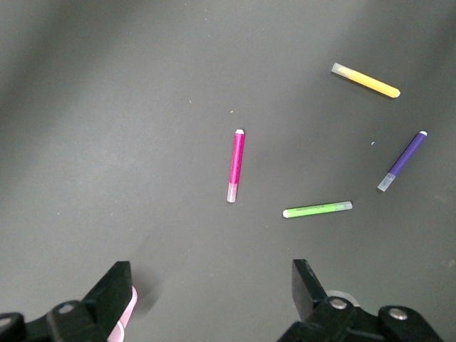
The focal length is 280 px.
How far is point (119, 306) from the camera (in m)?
0.137
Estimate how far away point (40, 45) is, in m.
0.452
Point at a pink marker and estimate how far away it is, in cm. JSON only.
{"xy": [238, 146], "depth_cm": 50.1}
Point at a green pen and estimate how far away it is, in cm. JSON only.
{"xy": [343, 206], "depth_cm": 53.1}
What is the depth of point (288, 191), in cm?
52.9
